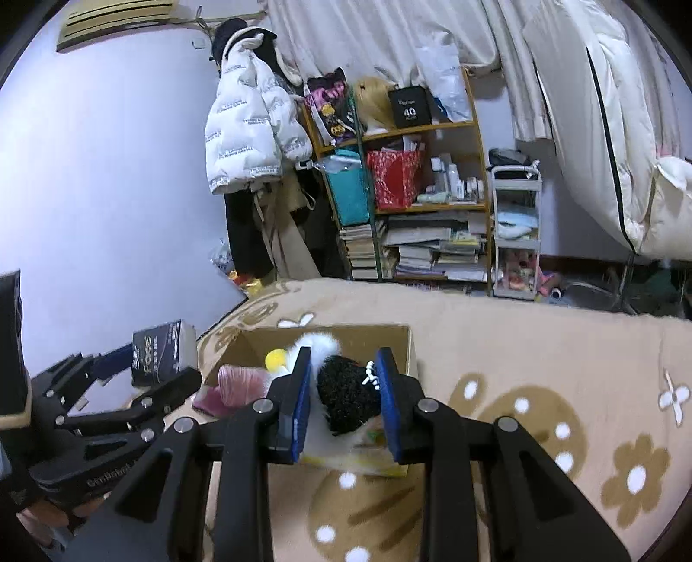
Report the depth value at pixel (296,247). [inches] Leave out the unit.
49.8

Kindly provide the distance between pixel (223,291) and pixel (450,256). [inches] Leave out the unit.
45.7

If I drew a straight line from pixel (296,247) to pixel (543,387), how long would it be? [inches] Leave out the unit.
45.8

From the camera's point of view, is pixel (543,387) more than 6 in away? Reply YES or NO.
YES

